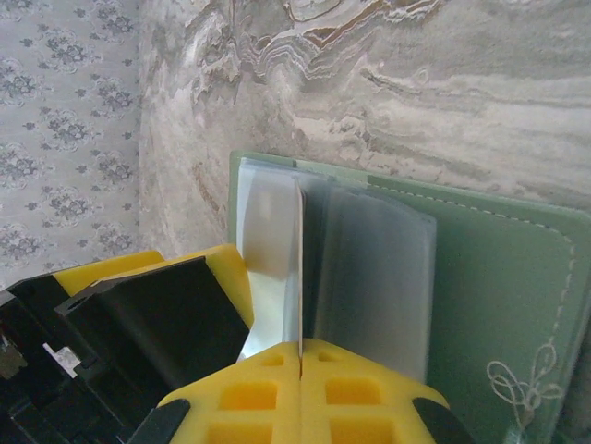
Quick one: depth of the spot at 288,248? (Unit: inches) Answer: 5.3
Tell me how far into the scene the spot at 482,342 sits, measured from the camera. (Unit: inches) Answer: 3.1
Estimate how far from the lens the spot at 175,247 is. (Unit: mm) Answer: 344
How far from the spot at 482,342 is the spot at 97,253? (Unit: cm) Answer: 60.9
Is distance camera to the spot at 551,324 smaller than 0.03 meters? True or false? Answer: False
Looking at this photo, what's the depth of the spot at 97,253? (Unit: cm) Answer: 57.0
